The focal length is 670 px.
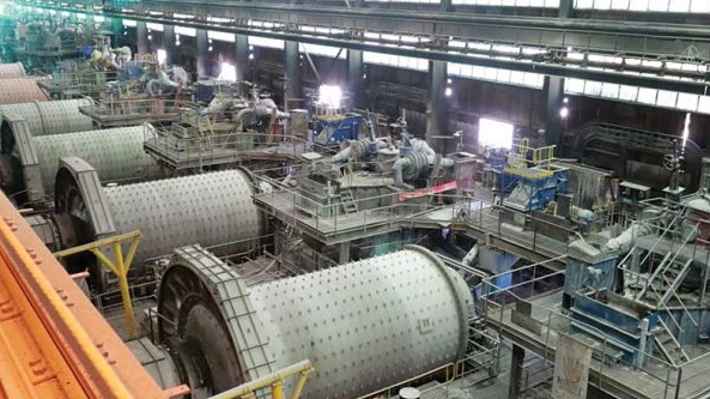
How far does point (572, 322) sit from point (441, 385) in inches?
121

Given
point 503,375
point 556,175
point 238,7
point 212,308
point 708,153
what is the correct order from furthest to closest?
point 238,7
point 708,153
point 556,175
point 503,375
point 212,308

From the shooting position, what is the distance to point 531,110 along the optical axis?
2812 centimetres

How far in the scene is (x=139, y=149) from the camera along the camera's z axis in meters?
24.6

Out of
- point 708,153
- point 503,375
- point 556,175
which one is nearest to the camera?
point 503,375

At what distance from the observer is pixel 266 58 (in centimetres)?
4552

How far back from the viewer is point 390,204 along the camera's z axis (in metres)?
18.8

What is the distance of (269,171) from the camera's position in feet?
80.5

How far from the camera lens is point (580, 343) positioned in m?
10.5

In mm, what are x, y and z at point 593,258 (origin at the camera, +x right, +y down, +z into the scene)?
(4232, 1046, 12031)

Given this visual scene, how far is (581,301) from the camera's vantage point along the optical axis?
11.2m

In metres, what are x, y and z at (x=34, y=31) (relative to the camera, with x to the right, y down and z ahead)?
(-23.49, -12.26, 48.91)

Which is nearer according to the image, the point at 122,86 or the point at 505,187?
the point at 505,187

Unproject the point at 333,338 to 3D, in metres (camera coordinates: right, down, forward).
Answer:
(-0.38, 2.42, 11.62)

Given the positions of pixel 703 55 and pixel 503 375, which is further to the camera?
pixel 703 55

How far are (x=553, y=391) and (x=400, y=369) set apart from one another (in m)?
2.87

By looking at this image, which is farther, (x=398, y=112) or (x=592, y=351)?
(x=398, y=112)

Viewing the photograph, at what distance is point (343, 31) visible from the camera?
34.9 meters

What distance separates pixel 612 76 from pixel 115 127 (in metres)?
19.2

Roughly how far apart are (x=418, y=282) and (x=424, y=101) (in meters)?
21.4

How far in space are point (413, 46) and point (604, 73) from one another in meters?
9.83

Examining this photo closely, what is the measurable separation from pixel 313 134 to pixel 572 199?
1173 cm

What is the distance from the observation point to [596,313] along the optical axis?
438 inches
